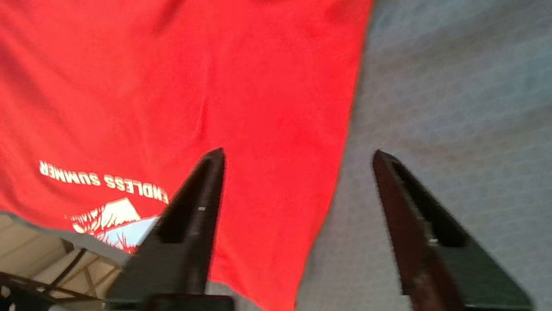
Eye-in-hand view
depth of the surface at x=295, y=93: 168 mm.
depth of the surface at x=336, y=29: 150 mm.
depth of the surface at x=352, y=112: 166 mm.
